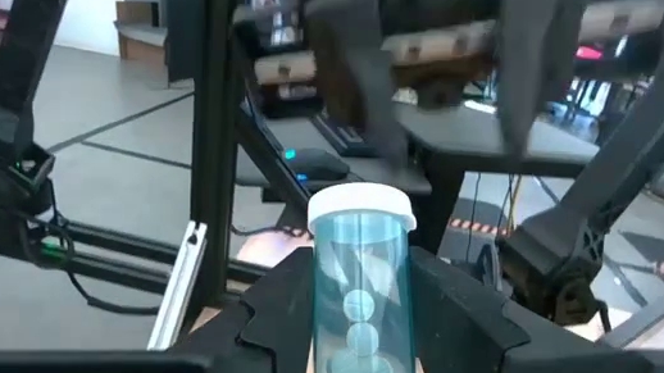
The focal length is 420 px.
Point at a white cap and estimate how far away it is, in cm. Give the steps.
Position in the image: (359, 195)
Edges: (308, 207), (410, 207)
Size in the image = 410 - 308 = 102 px
Real size ~ 2.5 cm
Depth = focal length * real size / size in the image = 420 * 2.5 / 102 = 10.3 cm
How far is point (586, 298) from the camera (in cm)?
39.4
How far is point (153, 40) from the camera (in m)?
4.939
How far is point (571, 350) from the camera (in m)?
0.056
